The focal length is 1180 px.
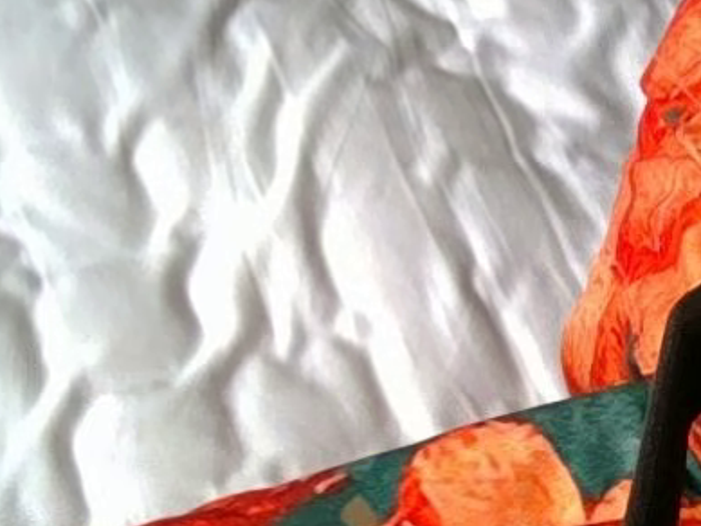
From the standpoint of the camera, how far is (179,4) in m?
0.629

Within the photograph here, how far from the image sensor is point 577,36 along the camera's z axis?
2.084 ft

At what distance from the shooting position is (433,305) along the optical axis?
1.807 ft

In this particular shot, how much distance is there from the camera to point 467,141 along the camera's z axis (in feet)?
1.958

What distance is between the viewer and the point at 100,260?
0.558 metres

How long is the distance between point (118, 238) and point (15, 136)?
6.8cm

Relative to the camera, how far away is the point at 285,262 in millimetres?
561

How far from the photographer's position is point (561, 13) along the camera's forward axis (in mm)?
642

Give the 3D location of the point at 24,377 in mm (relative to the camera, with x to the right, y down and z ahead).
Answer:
(-129, 48, 527)

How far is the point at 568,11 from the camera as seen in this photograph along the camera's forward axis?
2.110 feet

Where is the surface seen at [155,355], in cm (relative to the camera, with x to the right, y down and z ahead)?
(-7.9, 4.1, 53.6)

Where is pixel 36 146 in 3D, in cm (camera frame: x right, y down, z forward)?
(-13.4, -5.1, 58.5)

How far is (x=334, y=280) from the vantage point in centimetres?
55.6
